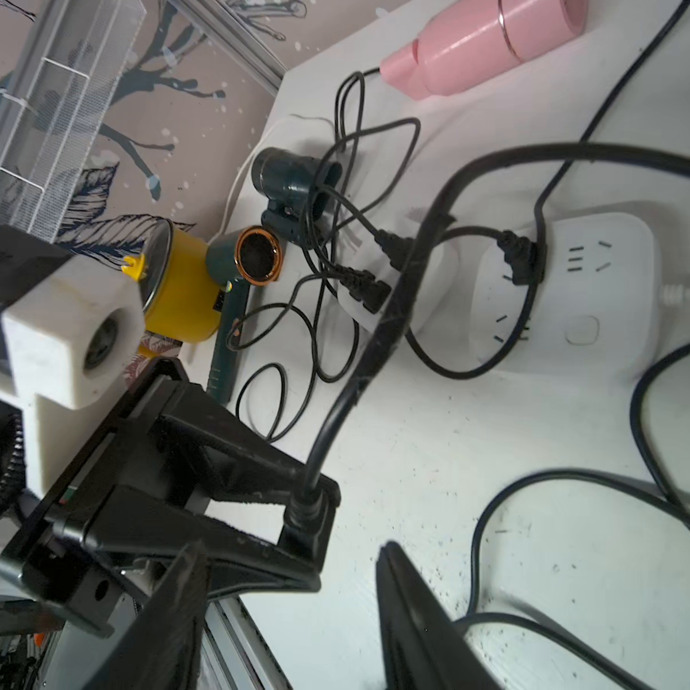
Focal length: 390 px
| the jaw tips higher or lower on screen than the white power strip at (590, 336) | lower |
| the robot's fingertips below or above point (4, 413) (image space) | below |
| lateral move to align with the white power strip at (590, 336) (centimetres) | 17 to the right |
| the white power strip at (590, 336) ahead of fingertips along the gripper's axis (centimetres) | 14 |
